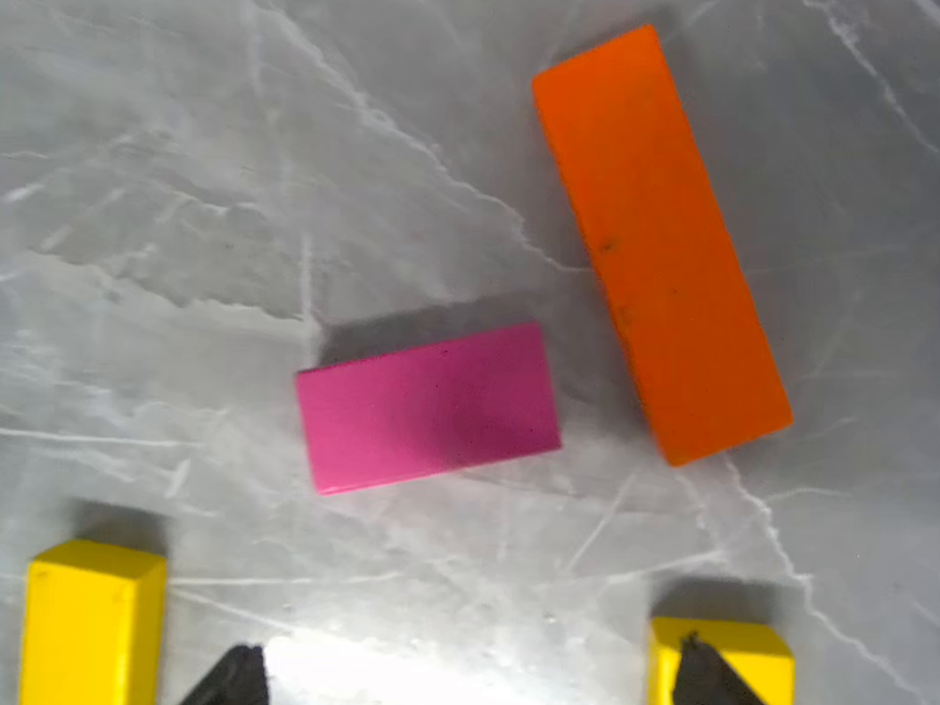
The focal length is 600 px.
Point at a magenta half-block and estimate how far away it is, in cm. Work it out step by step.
Location: (426, 410)
Edges: (306, 434), (550, 384)
Size in pixels = sqrt((550 - 306)^2 + (434 - 384)^2) = 249 px
Physical size ≈ 5.9 cm
Depth = focal length * physical size / size in pixels = 600 * 5.9 / 249 = 14.2 cm
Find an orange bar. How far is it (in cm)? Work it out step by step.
Location: (662, 242)
Edges: (594, 270), (724, 223)
Size in pixels = sqrt((724 - 594)^2 + (270 - 223)^2) = 138 px
Physical size ≈ 3.0 cm
Depth = focal length * physical size / size in pixels = 600 * 3.0 / 138 = 13.0 cm
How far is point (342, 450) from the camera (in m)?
0.144
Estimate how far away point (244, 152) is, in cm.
16.0
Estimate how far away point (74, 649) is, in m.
0.153
